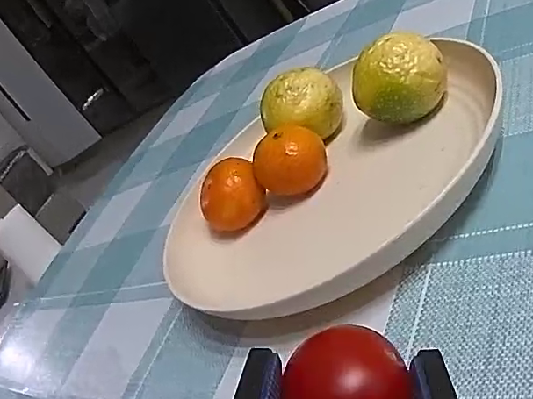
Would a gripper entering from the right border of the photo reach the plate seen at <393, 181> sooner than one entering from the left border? yes
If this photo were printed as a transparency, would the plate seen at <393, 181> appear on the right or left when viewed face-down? left
